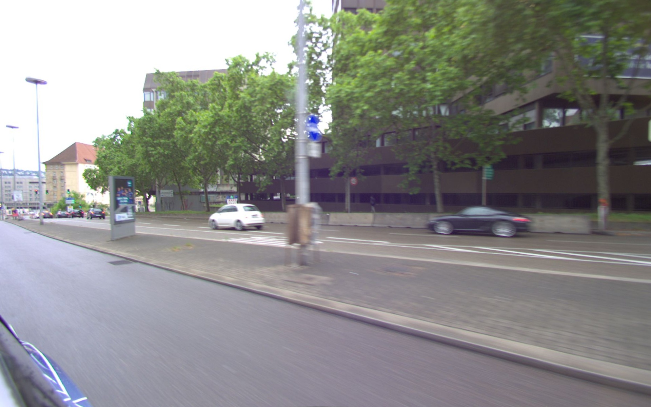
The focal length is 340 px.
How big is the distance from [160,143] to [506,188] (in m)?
34.4

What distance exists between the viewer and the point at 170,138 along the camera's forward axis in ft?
134

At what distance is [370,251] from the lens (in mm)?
9714

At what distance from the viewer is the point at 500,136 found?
70.2 ft

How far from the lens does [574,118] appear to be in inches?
847

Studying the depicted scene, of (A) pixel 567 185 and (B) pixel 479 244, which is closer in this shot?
(B) pixel 479 244

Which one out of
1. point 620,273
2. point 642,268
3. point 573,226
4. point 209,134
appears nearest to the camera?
point 620,273

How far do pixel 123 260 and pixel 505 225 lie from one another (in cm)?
1362

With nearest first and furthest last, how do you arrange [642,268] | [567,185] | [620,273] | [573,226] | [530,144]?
[620,273], [642,268], [573,226], [567,185], [530,144]

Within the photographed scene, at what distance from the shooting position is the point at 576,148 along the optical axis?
21155mm

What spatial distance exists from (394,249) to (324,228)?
11.3 m

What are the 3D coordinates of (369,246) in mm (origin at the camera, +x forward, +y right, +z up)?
(11132, 1621, -1408)

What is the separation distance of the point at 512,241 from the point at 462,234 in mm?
2301

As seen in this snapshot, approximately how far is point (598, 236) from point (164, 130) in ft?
129

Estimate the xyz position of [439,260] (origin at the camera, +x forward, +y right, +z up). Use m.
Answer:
(7.93, 2.79, -1.33)

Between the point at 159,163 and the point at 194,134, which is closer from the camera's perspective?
the point at 194,134

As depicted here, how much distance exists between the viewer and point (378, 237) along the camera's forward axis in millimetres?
14134

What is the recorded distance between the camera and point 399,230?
59.2 feet

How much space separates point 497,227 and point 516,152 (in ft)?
41.0

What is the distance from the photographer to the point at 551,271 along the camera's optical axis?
655 cm

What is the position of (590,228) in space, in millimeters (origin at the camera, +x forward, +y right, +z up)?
(14529, 11609, -1067)

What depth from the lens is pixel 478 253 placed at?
9150 mm

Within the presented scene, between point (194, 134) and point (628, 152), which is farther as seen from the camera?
point (194, 134)
